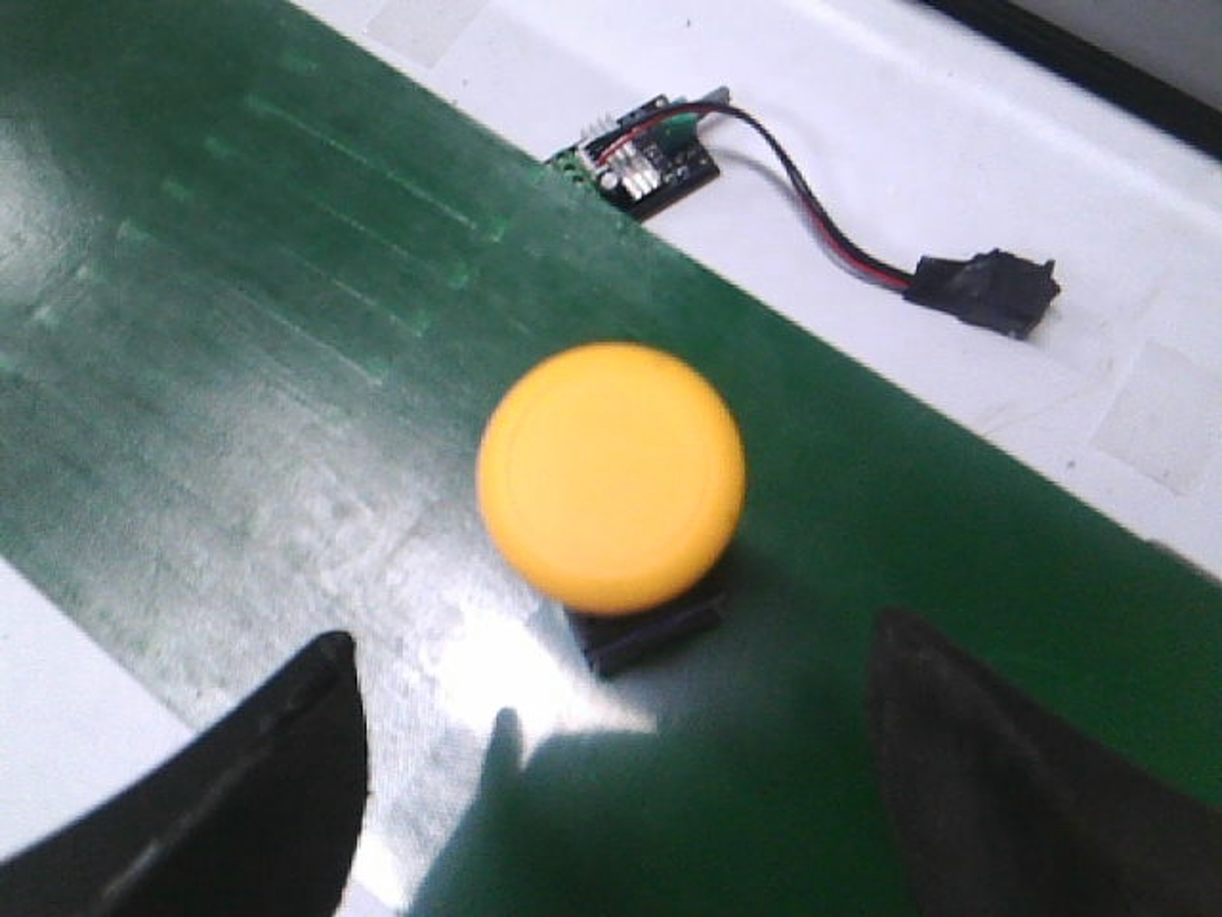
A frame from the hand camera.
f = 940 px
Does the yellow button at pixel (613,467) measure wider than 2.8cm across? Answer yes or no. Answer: yes
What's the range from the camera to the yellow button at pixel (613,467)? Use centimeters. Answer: 13.9cm
